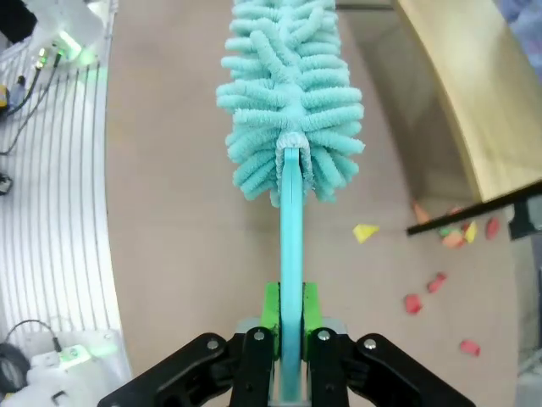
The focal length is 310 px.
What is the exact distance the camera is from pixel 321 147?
130 mm

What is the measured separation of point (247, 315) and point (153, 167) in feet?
0.756

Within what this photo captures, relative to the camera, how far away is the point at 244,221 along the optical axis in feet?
1.257

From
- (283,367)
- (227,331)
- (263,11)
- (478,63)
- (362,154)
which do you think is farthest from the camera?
(362,154)

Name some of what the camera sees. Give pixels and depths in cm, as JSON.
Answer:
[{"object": "duster", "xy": [290, 76], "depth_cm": 12.5}]

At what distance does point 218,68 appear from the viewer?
0.421 meters

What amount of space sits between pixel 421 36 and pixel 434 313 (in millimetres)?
352

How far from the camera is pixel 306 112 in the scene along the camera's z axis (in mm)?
124

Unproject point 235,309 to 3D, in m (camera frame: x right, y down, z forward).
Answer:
(-0.044, 0.123, 0.363)

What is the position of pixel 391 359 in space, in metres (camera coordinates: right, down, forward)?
(0.041, 0.050, 0.089)

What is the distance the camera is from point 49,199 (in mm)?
517

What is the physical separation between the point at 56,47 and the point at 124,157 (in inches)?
17.19

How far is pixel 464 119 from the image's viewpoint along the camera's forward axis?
0.243m

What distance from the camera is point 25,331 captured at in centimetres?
46.1

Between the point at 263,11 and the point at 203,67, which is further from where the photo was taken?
the point at 203,67

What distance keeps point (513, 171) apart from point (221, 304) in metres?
0.366

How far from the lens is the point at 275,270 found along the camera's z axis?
0.374 meters
